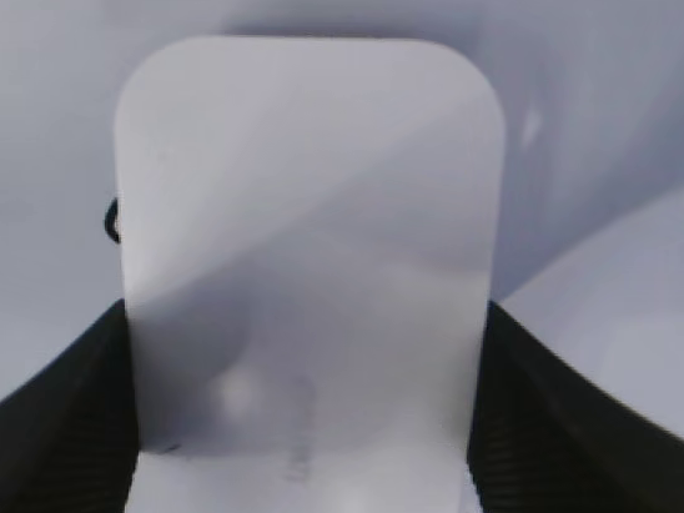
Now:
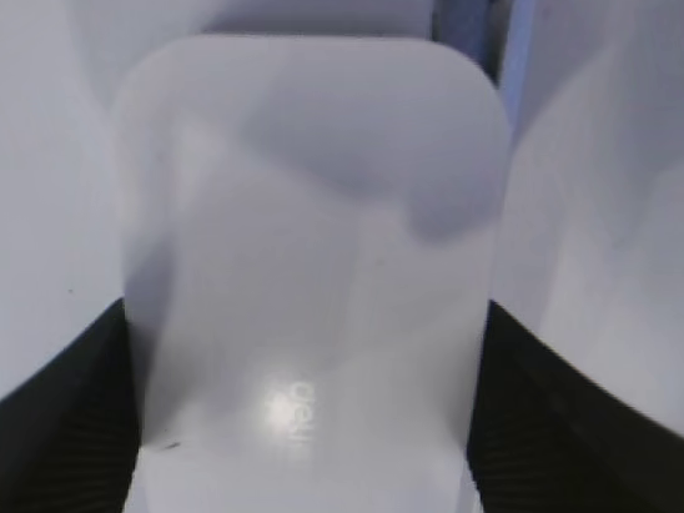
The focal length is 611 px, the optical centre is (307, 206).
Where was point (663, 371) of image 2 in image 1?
out of view
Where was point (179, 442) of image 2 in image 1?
moved
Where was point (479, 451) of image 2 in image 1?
on the gripper
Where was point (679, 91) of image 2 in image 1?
out of view
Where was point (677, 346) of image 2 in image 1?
out of view
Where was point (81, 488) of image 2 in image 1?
on the gripper
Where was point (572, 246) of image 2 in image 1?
out of view
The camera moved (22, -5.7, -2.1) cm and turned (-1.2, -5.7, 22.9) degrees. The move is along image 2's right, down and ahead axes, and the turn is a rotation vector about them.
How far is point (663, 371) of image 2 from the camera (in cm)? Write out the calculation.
Match in image 1: out of view, so can't triangulate
Depth by eye ~ 16.3 cm
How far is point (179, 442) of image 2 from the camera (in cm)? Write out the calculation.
Match in image 1: it moved, so can't triangulate
Depth by eye ~ 11.2 cm
